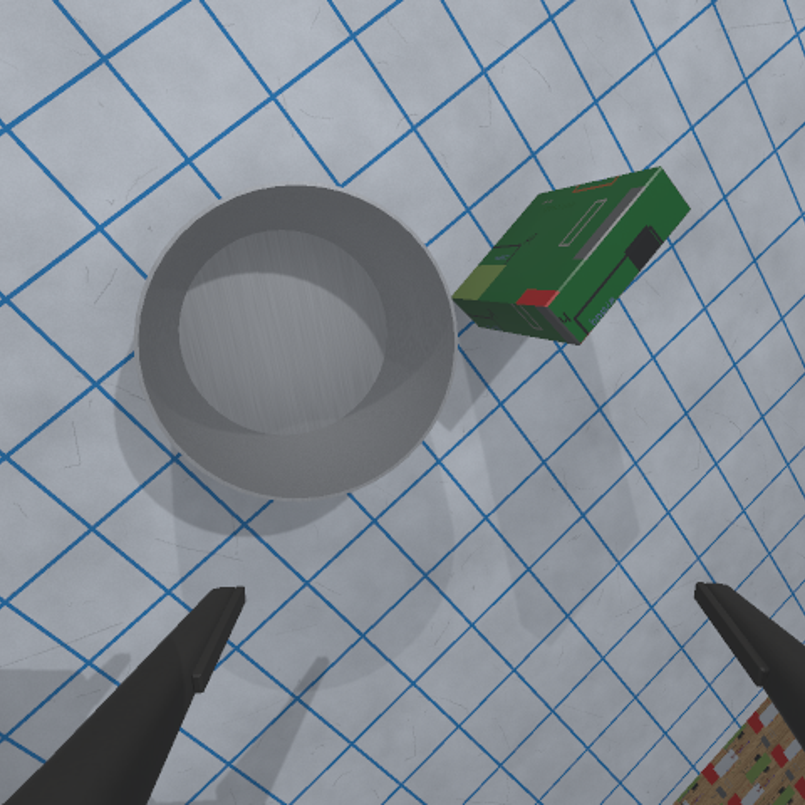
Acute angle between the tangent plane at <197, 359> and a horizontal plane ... 0°
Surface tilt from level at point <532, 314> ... 90°
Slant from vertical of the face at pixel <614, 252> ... 90°
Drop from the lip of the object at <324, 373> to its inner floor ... 2.3 in
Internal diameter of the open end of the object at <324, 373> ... 5.0 in
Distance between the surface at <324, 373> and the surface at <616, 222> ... 6.1 in
